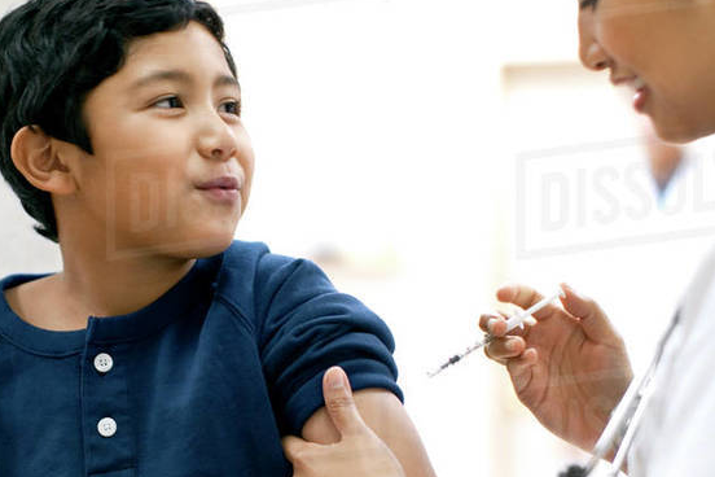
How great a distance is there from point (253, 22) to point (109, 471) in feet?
10.7

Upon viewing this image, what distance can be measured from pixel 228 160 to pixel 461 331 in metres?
3.12

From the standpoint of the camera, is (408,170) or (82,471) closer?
(82,471)

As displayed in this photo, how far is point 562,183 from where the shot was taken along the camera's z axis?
4516 mm

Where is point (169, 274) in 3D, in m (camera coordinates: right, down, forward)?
(-0.18, 0.03, 1.26)

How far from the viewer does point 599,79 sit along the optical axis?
14.1 ft

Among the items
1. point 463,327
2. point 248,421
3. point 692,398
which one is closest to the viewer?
point 692,398

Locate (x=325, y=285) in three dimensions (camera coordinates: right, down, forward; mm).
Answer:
(-30, 44, 1226)

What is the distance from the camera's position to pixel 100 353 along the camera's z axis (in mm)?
1198

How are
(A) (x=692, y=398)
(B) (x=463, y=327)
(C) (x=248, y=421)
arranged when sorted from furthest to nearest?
(B) (x=463, y=327)
(C) (x=248, y=421)
(A) (x=692, y=398)

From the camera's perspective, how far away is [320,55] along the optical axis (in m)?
4.33

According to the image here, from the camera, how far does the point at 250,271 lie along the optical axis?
48.9 inches

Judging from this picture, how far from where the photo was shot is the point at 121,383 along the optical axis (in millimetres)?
1183

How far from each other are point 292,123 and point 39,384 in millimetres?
3123

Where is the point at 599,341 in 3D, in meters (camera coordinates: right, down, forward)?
(0.23, 0.10, 1.29)

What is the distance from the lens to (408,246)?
433 centimetres

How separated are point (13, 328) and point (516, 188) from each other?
318 cm

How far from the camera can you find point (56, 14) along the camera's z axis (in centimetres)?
124

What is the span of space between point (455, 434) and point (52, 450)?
316cm

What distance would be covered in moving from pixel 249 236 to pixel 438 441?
93cm

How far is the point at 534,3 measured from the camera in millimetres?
4321

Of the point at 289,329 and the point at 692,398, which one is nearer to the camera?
the point at 692,398

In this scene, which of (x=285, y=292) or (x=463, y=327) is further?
(x=463, y=327)
